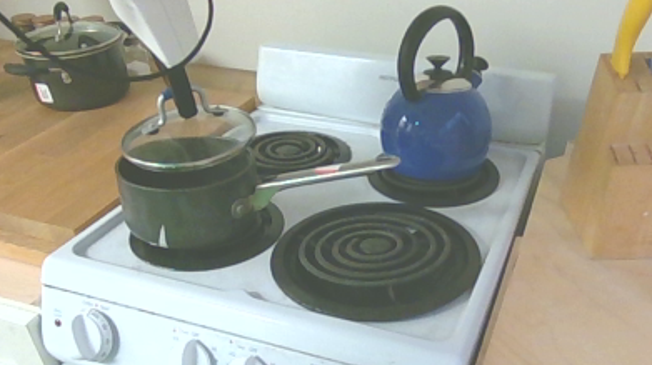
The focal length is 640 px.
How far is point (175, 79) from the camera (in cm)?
69.9
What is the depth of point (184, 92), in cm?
71.5
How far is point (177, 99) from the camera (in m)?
0.716
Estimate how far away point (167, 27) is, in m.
0.586
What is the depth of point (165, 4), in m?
0.578
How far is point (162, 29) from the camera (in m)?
0.585
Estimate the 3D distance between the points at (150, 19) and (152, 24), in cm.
0.4
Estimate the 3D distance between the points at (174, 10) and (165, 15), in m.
0.009
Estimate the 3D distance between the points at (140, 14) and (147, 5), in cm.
0.9
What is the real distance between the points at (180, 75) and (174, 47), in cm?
10.6
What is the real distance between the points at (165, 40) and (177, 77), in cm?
11.0
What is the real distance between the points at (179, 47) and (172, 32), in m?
0.015
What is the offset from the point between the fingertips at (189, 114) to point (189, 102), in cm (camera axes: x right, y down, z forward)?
0.5, -0.9, -1.8
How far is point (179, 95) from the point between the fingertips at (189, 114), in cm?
3.4
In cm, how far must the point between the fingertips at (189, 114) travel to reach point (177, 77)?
5.5
